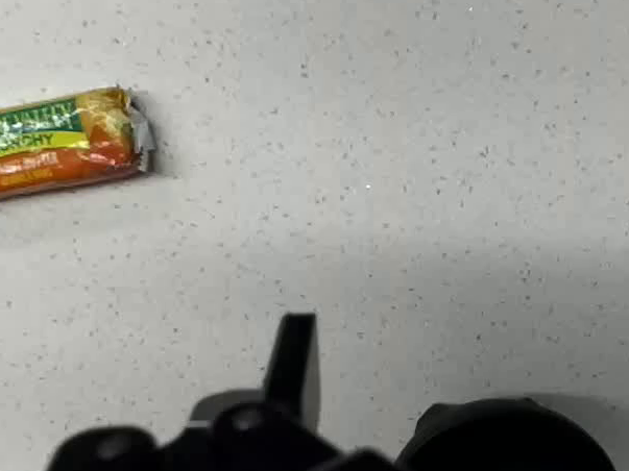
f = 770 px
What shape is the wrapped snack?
It is a long, roughly rectangular bar.
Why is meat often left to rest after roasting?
Resting helps the meat hold on to its juices when it is sliced.
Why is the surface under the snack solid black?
It isn't black; the surface is a pale grey-white with dark speckles.
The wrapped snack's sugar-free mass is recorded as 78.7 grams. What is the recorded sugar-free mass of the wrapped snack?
78.7 grams
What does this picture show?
A wrapped snack bar lies on a pale speckled surface, with dark gripper parts visible along the bottom edge.
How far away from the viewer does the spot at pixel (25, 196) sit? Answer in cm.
That's 40.7 centimeters.
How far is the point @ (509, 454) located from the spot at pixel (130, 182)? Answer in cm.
Looks like 24.0 centimeters.
